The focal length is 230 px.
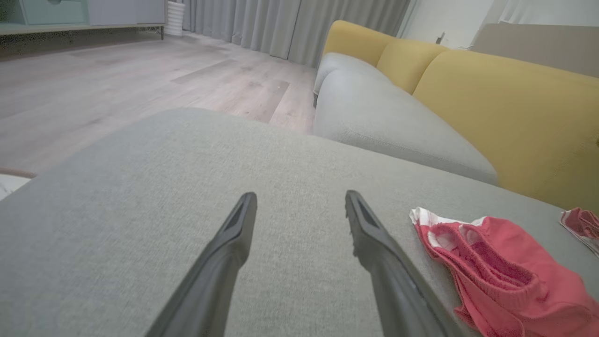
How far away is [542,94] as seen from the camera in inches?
26.96

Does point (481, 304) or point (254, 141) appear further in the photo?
point (254, 141)

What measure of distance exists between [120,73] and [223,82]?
26.20 inches

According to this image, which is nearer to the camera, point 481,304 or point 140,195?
point 481,304

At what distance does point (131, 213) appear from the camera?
20.7cm

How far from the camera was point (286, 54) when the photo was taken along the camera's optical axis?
3.449 meters

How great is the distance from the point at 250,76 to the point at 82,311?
2251 mm

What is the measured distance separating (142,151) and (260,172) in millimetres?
152

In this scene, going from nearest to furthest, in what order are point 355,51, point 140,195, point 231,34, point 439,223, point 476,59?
point 140,195 < point 439,223 < point 476,59 < point 355,51 < point 231,34

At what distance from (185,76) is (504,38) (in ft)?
6.843

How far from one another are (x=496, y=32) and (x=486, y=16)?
0.215 m

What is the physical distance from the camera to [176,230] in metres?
0.203

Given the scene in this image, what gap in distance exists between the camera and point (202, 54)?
234.8 centimetres

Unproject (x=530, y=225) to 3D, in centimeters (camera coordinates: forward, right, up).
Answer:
(35.8, 37.9, -7.6)

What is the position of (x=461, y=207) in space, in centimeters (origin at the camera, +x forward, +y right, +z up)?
(34.7, 24.9, -4.4)

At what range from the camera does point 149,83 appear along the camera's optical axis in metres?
1.395

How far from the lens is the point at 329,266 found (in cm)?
20.9

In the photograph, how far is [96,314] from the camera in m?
0.144

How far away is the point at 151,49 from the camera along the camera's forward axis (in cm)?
201.8

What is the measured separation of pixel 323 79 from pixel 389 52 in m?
1.070

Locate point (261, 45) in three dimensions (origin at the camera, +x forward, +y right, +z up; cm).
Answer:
(340.4, -56.8, 201.3)

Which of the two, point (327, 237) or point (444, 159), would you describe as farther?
point (444, 159)

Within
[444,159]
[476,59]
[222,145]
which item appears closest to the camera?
[222,145]
